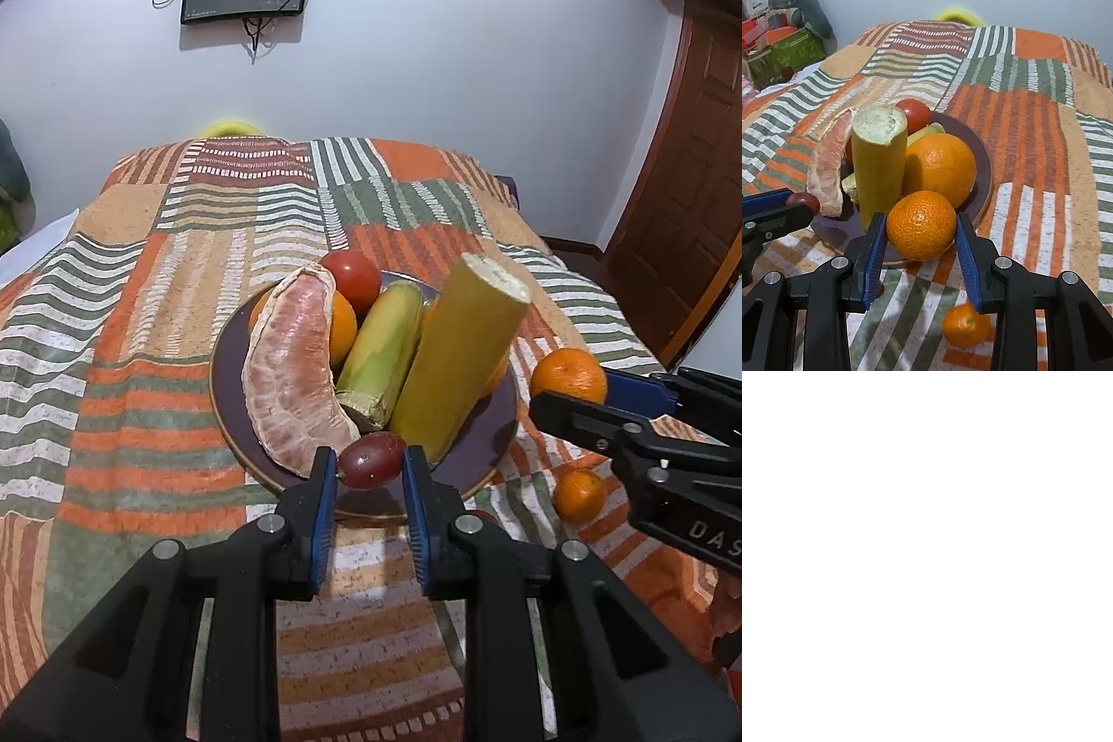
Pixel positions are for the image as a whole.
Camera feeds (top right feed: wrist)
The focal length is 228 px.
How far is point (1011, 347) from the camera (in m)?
0.04
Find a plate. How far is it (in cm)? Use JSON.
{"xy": [984, 179], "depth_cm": 20.3}
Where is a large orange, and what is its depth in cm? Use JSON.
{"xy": [942, 168], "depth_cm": 16.2}
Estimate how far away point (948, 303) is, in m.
0.15
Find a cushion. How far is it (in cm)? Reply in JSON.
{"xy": [809, 8], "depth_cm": 113.4}
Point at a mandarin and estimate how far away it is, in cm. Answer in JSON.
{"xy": [922, 225], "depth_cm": 10.2}
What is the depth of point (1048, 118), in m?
0.28
